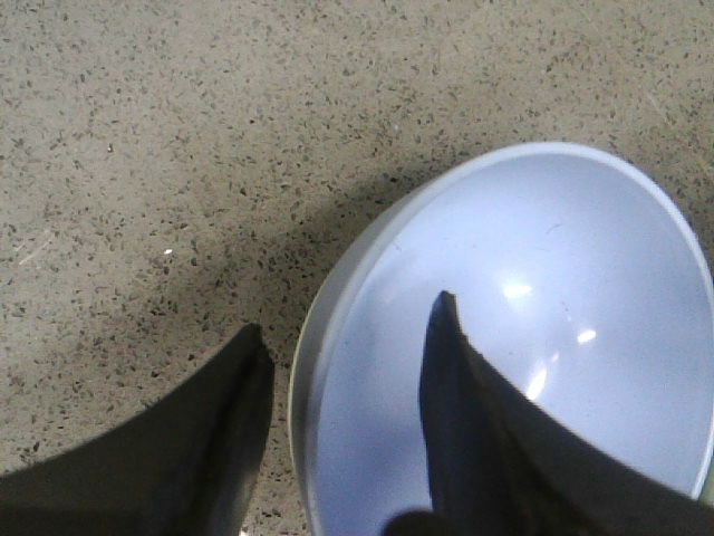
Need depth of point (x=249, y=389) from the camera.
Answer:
10.0 cm
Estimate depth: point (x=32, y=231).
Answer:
20.3 cm
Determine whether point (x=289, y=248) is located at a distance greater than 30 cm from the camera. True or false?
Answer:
false
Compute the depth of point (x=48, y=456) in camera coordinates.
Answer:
18.9 cm
